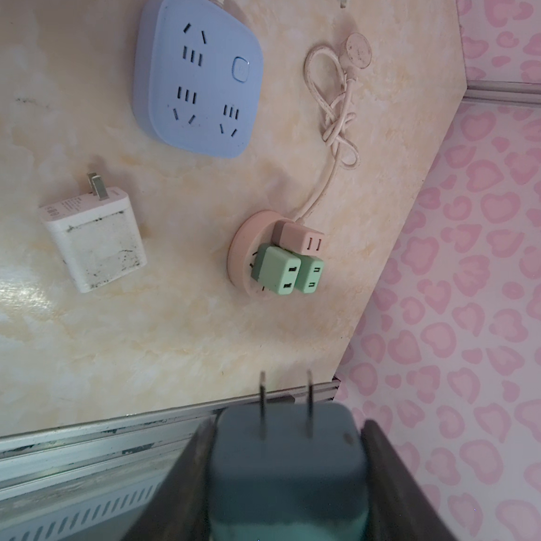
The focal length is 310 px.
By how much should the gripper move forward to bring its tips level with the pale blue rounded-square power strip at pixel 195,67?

approximately 20.3 centimetres

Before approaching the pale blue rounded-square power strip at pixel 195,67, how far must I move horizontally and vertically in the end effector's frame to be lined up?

left: 6.7 centimetres, then up: 10.1 centimetres

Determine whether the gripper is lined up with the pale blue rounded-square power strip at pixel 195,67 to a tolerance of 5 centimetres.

no

